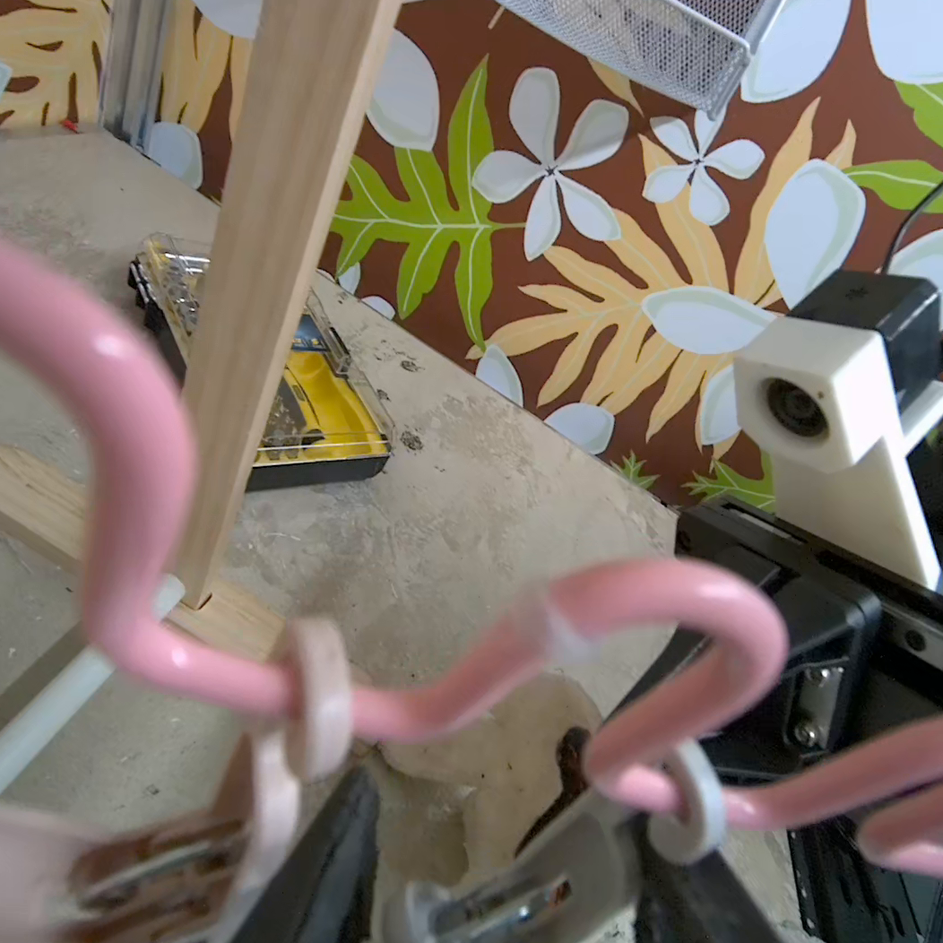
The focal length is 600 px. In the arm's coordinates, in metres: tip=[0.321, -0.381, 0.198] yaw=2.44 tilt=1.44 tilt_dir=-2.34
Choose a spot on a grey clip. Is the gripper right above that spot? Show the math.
Grey clip: pixel (494, 905)
Spot straight below the gripper: (510, 795)
Error right in the image ≈ -0.001 m
Error up in the image ≈ -0.013 m
Image right, in the arm's axes = (cos(yaw), sin(yaw)) = (cos(2.44), sin(2.44)) = (-0.764, 0.645)
Image up, in the arm's axes = (-sin(yaw), cos(yaw)) = (-0.645, -0.764)
Move = error right × image right + error up × image up = -0.001 × (-0.764, 0.645) + (-0.013) × (-0.645, -0.764) = (0.009, 0.009) m
New position = tip + move = (0.321, -0.381) + (0.009, 0.009) = (0.330, -0.372) m
Length of the move = √(0.009² + 0.009²) = 0.013 m
Lined up (within 0.02 m)? 0.013 < 0.02, so yes
